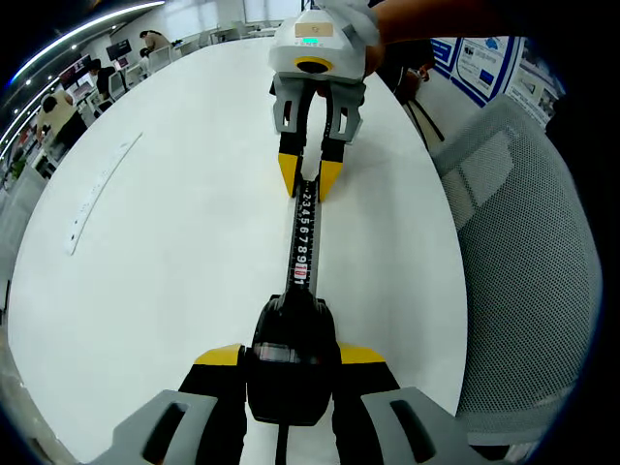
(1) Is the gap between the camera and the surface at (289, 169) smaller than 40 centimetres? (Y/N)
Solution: Y
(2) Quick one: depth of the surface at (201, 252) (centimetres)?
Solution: about 19.8 centimetres
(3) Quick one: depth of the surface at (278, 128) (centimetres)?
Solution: about 18.4 centimetres
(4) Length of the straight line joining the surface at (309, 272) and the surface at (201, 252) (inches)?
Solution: about 4.4 inches
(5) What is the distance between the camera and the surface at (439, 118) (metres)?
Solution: about 1.413 metres
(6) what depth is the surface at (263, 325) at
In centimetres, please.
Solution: about 9.9 centimetres
